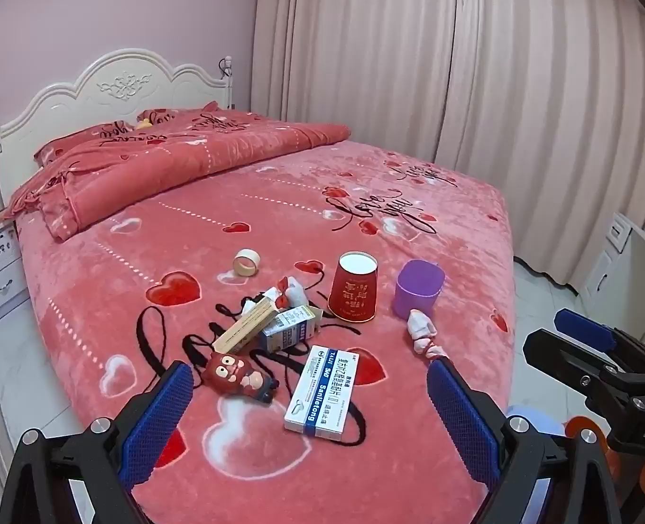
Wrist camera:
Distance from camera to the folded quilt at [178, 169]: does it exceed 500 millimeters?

yes

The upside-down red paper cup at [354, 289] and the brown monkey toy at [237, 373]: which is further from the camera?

the upside-down red paper cup

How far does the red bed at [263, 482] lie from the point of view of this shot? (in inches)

about 7.8 inches

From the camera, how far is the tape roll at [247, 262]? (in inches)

about 18.2 inches

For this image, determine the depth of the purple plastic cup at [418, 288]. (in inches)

about 16.2 inches

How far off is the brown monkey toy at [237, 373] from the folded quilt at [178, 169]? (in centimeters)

about 75.2 centimeters

